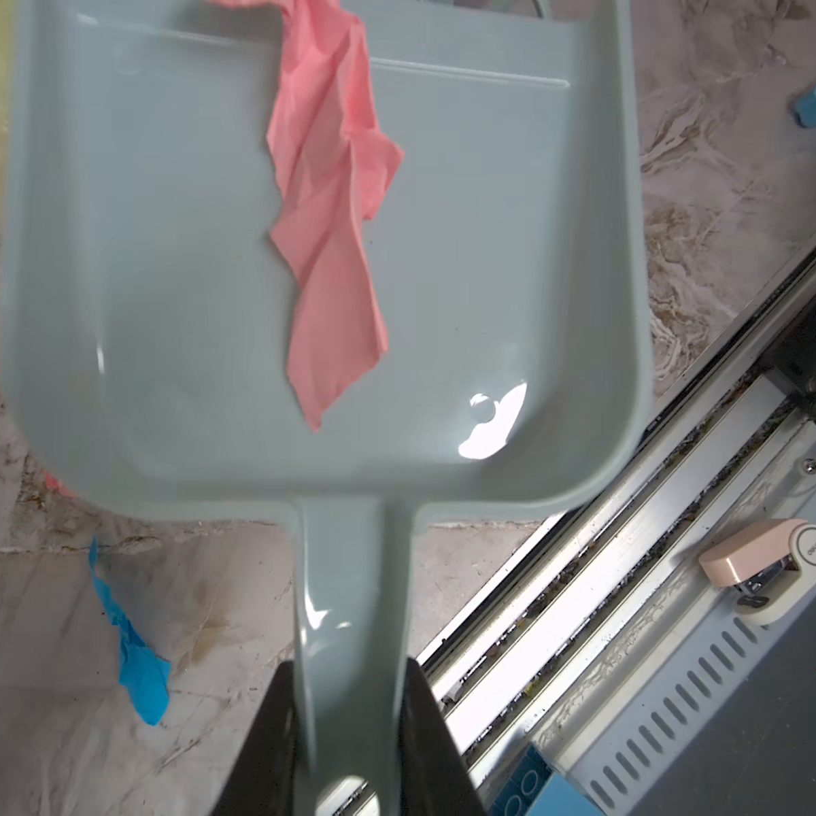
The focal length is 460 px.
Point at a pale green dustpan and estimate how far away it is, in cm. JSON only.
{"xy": [494, 417], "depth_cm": 10.6}
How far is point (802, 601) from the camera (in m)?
0.29
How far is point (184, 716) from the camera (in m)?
0.29
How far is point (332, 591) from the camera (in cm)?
7.9
